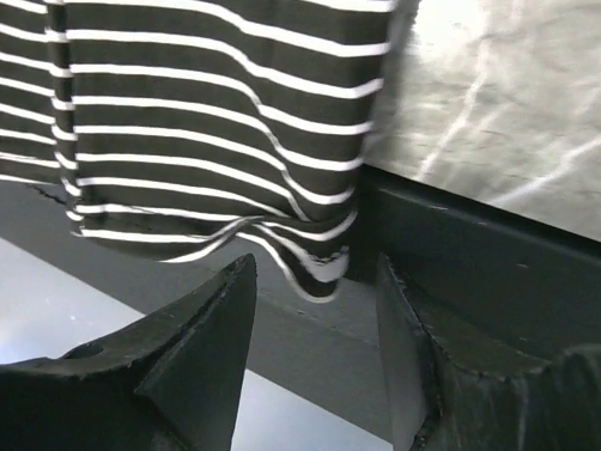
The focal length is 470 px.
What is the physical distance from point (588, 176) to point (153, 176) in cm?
12.5

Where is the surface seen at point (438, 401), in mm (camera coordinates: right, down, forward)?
(18, 23, 60)

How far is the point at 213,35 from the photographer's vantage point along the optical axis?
12.5cm

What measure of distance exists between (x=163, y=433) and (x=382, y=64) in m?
0.089

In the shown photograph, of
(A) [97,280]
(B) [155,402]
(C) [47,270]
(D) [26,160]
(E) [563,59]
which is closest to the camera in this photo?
(B) [155,402]

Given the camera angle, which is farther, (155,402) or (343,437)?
(343,437)

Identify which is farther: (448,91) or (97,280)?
(97,280)

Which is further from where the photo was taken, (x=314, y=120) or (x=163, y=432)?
(x=314, y=120)

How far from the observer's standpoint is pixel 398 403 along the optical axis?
9.8 cm

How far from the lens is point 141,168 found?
155 mm

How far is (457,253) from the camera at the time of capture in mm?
132

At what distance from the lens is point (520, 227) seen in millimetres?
120

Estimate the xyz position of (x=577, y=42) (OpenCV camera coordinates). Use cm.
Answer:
(5.7, -3.8, 9.1)

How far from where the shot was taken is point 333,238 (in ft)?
0.455

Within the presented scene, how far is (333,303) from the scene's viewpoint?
16.9 centimetres

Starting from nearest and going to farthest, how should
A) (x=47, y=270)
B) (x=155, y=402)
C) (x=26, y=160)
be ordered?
(x=155, y=402)
(x=26, y=160)
(x=47, y=270)

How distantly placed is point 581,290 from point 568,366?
100 mm

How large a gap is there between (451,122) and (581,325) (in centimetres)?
6.6

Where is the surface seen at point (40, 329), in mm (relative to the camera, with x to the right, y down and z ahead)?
(-181, 72, 340)

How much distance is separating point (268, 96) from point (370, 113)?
0.027 meters

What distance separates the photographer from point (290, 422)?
0.770 ft

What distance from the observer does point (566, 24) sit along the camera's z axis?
0.091m

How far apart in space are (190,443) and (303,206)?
7.0cm
